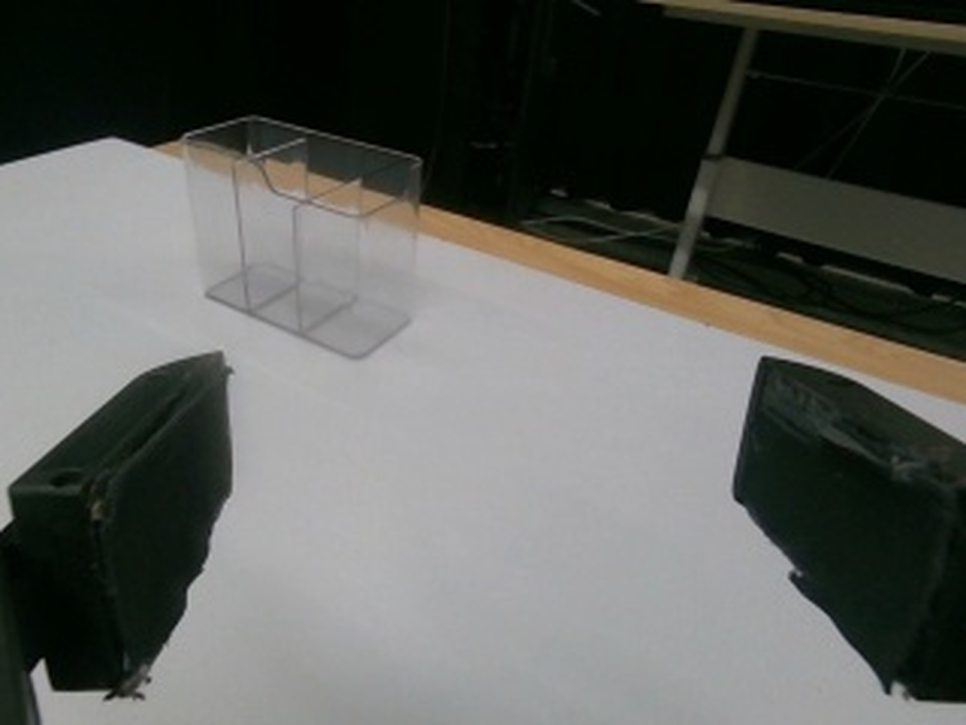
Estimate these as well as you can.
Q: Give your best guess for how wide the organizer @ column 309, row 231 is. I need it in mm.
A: The estimated width of the organizer @ column 309, row 231 is 132 mm.
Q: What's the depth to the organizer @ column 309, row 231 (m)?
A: The estimated depth of the organizer @ column 309, row 231 from the camera is 0.341 m.
